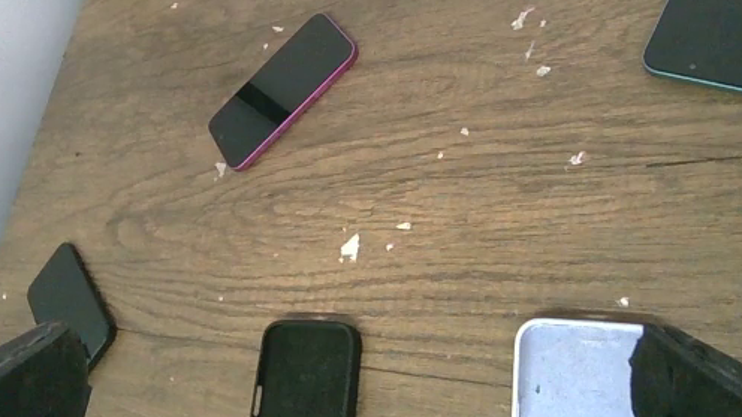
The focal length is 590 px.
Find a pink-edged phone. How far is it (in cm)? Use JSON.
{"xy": [281, 91], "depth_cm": 49.6}
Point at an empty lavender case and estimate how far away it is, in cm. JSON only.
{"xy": [576, 413], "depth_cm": 29.1}
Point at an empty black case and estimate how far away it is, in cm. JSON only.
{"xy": [302, 413], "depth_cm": 37.6}
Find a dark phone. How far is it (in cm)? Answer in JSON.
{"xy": [71, 298], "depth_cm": 54.8}
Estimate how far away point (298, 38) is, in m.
0.511
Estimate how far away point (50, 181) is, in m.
0.669
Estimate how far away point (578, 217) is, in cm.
33.2
